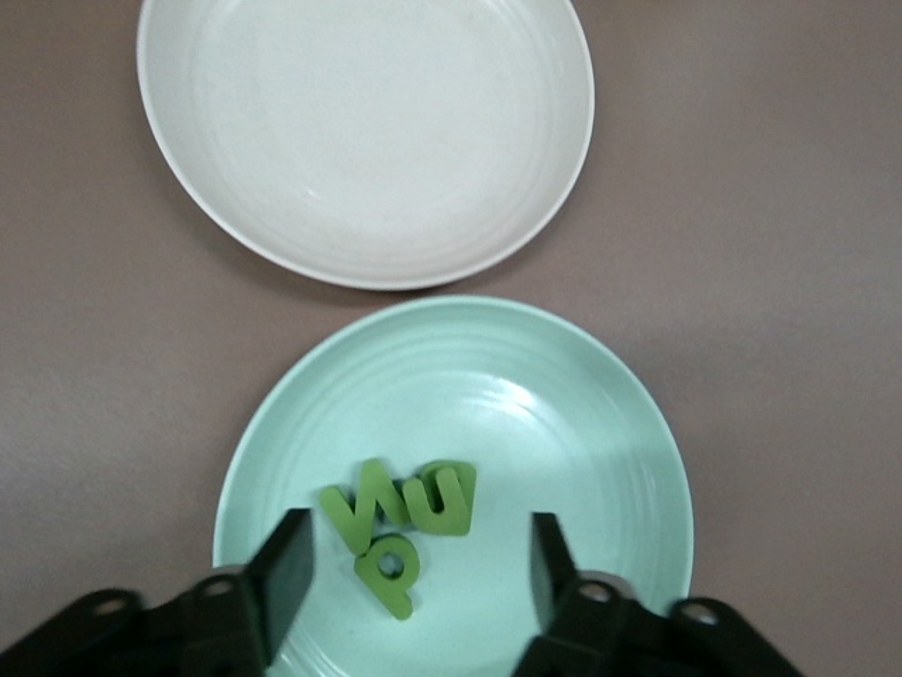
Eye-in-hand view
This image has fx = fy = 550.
Operator: Should the TCP slide left or right to align with the green plate at pixel (493, 384)?
Robot: To reach the green plate at pixel (493, 384), the hand has to go right.
Operator: How far do the fingertips need to slide left or right to match up with the green letter at pixel (377, 490)?
Robot: Laterally, the green letter at pixel (377, 490) lies away from the gripper tips by 23 mm to the left.
Operator: How deep is the green letter at pixel (377, 490) relative to the fingertips, in the gripper's pointing direction?
Robot: The approach depth from the fingertips to the green letter at pixel (377, 490) is about 66 mm.
Operator: Please estimate how far the green plate at pixel (493, 384) lies ahead of the gripper tips along its pointing axis.
Robot: The forward offset of the green plate at pixel (493, 384) from the gripper's fingertips along the gripper's axis is 89 mm.
